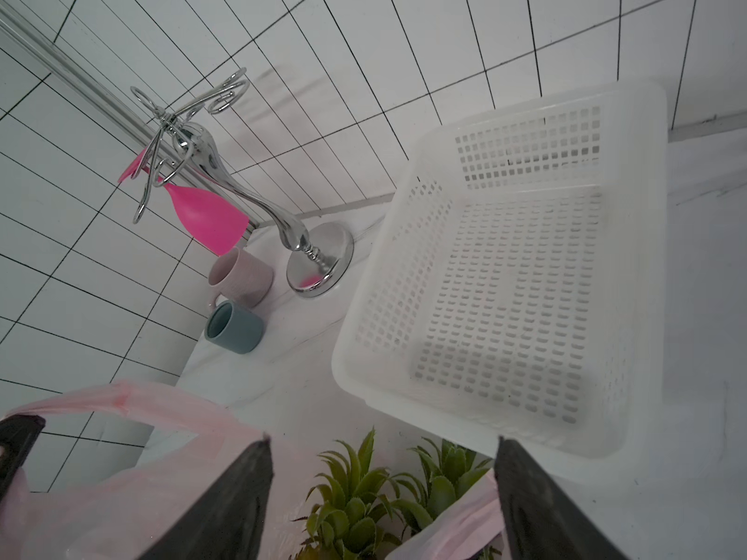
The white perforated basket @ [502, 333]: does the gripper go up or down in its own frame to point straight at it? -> The gripper should go down.
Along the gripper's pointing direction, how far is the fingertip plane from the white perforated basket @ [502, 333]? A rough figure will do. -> 23 centimeters ahead.
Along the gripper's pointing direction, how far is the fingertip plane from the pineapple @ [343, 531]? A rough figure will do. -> 9 centimeters ahead.
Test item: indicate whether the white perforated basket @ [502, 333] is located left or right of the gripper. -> Confirmed: right.
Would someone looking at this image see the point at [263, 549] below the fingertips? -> Yes.
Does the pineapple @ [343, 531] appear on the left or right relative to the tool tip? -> Left for the pineapple @ [343, 531].
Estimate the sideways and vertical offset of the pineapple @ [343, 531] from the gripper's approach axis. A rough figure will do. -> You'd move 3 centimeters left and 21 centimeters down.
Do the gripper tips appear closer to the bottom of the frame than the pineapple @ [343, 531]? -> No.
